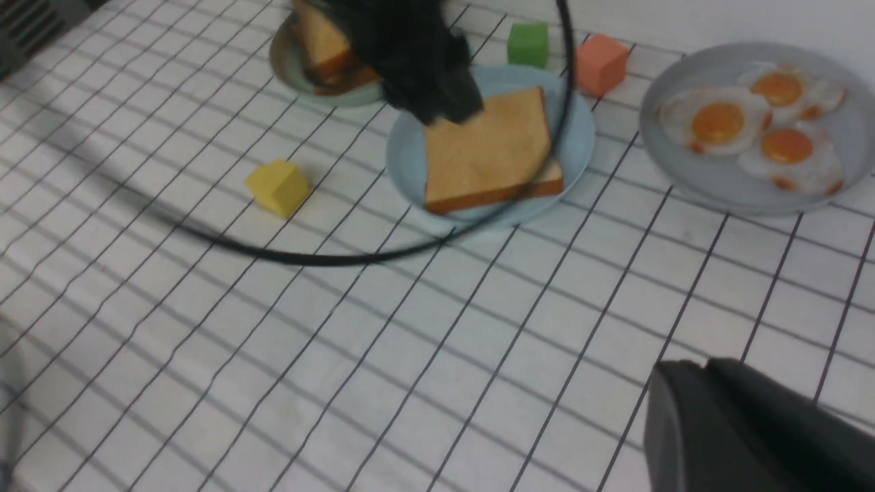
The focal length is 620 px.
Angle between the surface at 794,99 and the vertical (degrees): 84
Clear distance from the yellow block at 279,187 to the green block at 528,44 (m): 0.227
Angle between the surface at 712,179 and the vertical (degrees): 88
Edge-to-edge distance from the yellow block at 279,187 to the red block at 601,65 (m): 0.268
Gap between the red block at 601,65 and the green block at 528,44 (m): 0.030
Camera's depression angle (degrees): 54
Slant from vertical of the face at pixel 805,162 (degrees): 83
